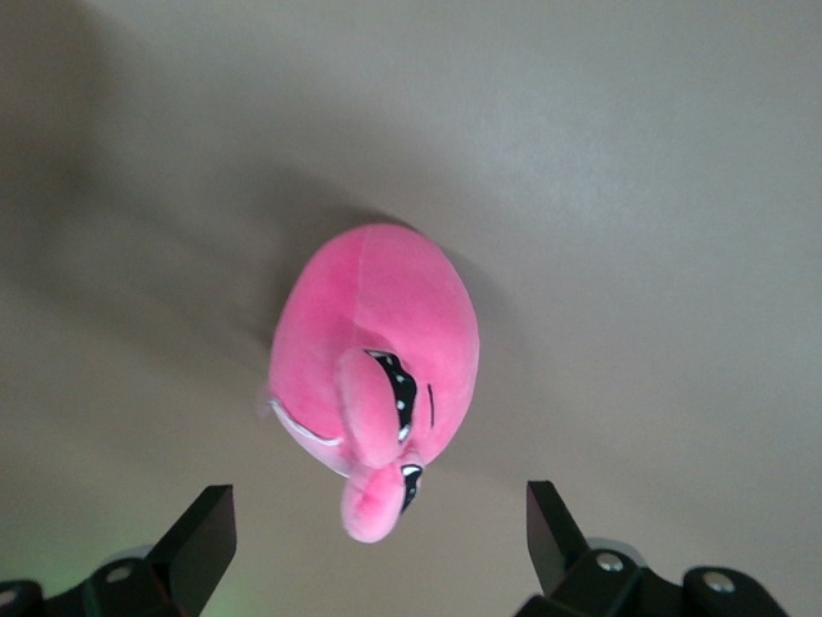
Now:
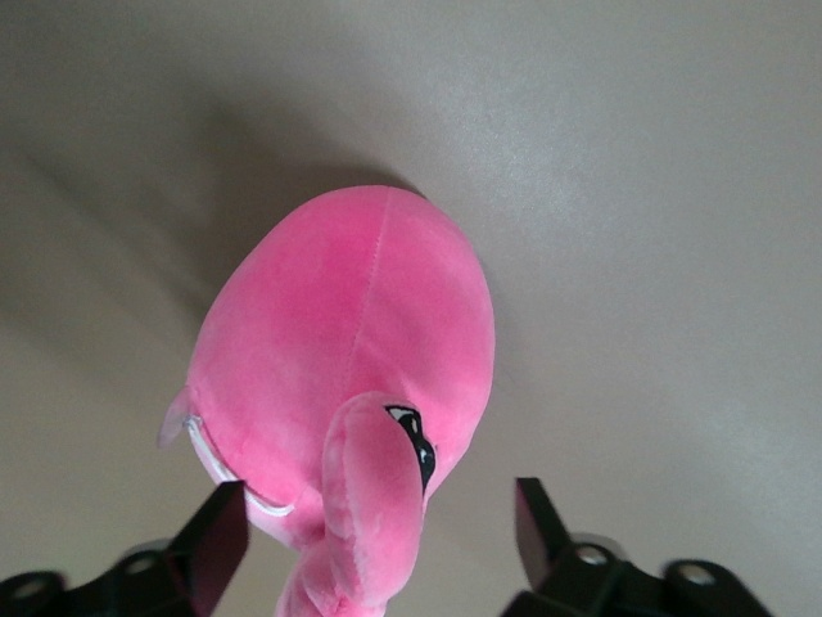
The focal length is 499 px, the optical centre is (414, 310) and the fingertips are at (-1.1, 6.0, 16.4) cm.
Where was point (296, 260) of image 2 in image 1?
[314, 285]
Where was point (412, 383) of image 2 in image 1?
[398, 343]
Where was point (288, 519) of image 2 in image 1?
[341, 449]
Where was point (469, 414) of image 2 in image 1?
[451, 360]
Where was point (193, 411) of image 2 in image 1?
[273, 396]
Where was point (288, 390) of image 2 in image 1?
[321, 364]
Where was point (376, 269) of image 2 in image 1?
[361, 277]
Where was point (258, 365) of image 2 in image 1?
[302, 354]
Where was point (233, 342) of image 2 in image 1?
[287, 346]
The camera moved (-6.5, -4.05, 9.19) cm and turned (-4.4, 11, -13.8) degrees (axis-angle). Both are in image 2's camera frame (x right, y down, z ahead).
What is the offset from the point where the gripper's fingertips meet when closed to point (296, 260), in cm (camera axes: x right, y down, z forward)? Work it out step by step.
Match in image 1: (314, 285)
Lens distortion: small
Corrected for the turn = (314, 285) rotated by (4.4, -11, 13.8) degrees = (223, 207)
Parallax in x = 223 - 296 = -73 px
Pixels from centre = 223 - 414 = -191 px
Depth = (focal length * move right - pixels from centre * move ahead) / parallax = (499 * (-6.5) - (-191) * 9.19) / (-73) = (-3243.5 - (-1755.29)) / (-73) = -1488.21 / (-73) = 20.4 cm
Right of the camera = (x - centre x) * depth / focal length = (296 - 414) * 20.4 / 499 = -4.8 cm
Down from the camera = (y - centre y) * depth / focal length = (260 - 310) * 20.4 / 499 = -2.0 cm
From the fingertips = (right, down, depth) - fingertips = (-4.8, -2.0, 20.4) - (-1.1, 6.0, 16.4) = (-3.7, -8.0, 4.0) cm
Between the fingers? no
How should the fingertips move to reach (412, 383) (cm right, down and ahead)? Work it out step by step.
Match in image 1: (398, 343)
Lens distortion: small
Corrected for the turn = (398, 343) rotated by (4.4, -11, 13.8) degrees = (298, 289)
Parallax in x = 298 - 412 = -114 px
Pixels from centre = 298 - 414 = -116 px
Depth = (focal length * move right - pixels from centre * move ahead) / parallax = (499 * (-6.5) - (-116) * 9.19) / (-114) = (-3243.5 - (-1066.04)) / (-114) = -2177.46 / (-114) = 19.1 cm
Right of the camera = (x - centre x) * depth / focal length = (412 - 414) * 19.1 / 499 = -0.1 cm
Down from the camera = (y - centre y) * depth / focal length = (383 - 310) * 19.1 / 499 = 2.8 cm
From the fingertips = (right, down, depth) - fingertips = (-0.1, 2.8, 19.1) - (-1.1, 6.0, 16.4) = (1.0, -3.2, 2.7) cm
Between the fingers? no
